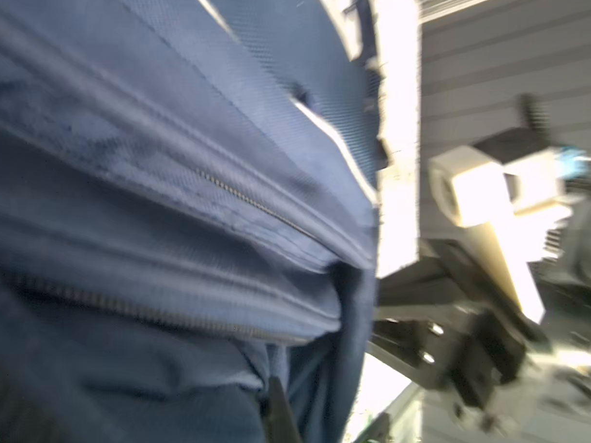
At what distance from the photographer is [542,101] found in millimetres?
634

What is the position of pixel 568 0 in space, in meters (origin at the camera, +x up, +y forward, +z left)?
(0.360, 0.613, -0.467)

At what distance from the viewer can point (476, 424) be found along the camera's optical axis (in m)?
0.204

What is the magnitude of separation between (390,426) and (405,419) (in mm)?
79

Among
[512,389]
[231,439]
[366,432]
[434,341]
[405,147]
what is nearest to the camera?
[231,439]

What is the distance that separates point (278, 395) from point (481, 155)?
14.4 centimetres

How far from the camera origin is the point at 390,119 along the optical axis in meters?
0.559

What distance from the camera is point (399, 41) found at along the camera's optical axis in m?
0.585

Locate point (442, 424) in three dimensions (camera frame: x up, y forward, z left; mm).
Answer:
(-392, 731, -299)

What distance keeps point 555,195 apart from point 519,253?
3.1cm

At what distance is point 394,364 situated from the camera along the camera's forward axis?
22.1 cm

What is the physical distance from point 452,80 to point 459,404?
26.61 inches

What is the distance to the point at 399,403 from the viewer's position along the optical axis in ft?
2.011

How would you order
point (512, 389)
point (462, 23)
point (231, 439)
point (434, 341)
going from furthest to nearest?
1. point (462, 23)
2. point (434, 341)
3. point (512, 389)
4. point (231, 439)

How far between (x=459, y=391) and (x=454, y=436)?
0.642m

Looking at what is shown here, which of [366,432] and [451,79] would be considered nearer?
[366,432]

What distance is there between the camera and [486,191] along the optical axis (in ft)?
0.540

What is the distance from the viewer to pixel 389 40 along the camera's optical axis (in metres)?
0.549

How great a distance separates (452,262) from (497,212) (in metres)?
0.060

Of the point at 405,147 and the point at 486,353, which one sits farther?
the point at 405,147

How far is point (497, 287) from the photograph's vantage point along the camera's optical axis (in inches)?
8.00

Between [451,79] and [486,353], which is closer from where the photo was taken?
[486,353]

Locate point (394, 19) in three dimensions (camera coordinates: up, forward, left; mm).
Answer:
(320, 563, -163)
